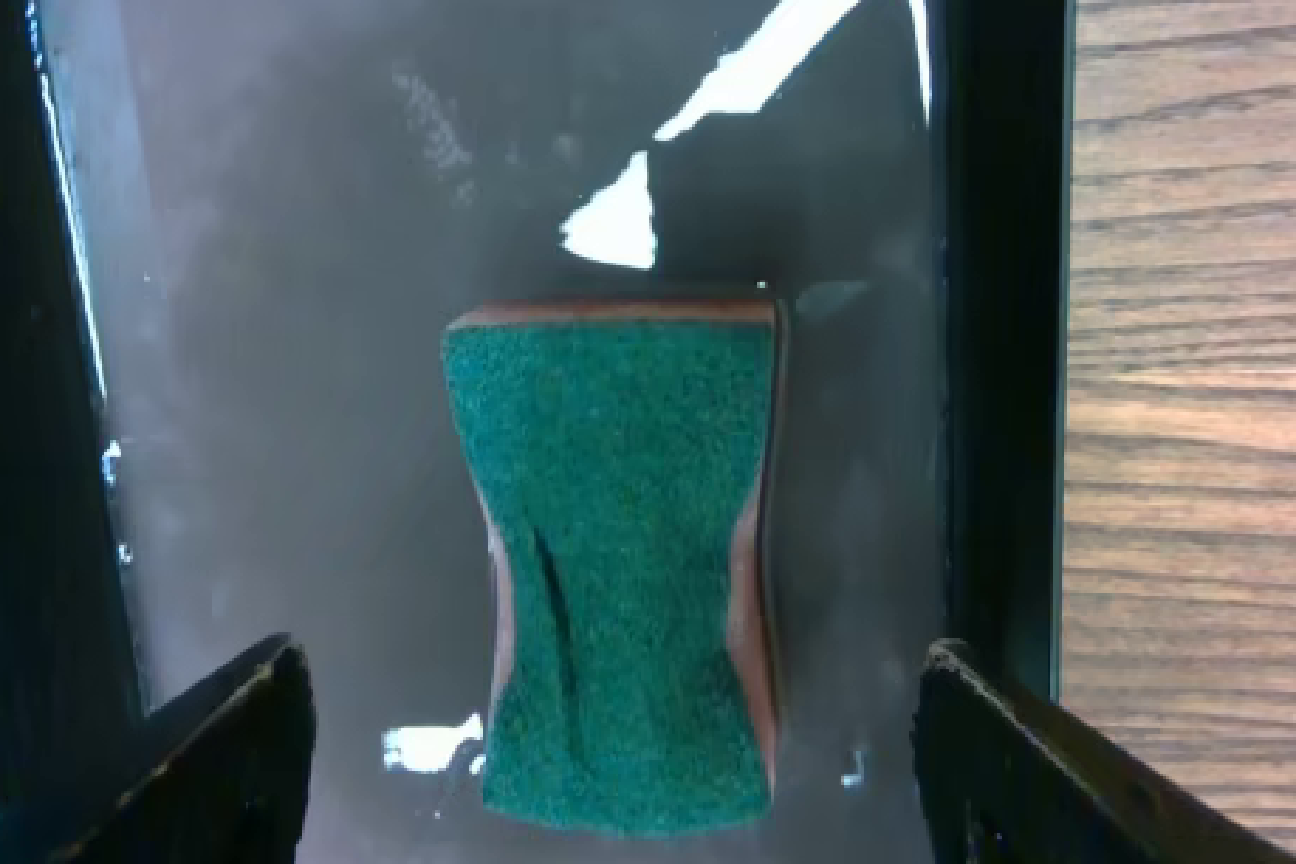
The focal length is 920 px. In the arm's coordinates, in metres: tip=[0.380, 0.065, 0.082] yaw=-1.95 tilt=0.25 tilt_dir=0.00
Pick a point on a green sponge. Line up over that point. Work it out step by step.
Green sponge: pixel (608, 396)
Going straight down, the gripper lands at: (644, 497)
Error right in the picture ≈ -0.007 m
Error up in the picture ≈ 0.017 m
Picture right, in the arm's axes = (cos(yaw), sin(yaw)) = (cos(-1.95), sin(-1.95)) = (-0.370, -0.929)
Picture up, in the arm's axes = (-sin(yaw), cos(yaw)) = (0.929, -0.370)
Move = error right × picture right + error up × picture up = -0.007 × (-0.370, -0.929) + 0.017 × (0.929, -0.370) = (0.018, 0.000) m
New position = tip + move = (0.380, 0.065) + (0.018, 0.000) = (0.398, 0.065) m
Distance to move = √(0.018² + 0.000²) = 0.018 m
Lined up already (within 0.02 m)? 0.018 < 0.02, so yes
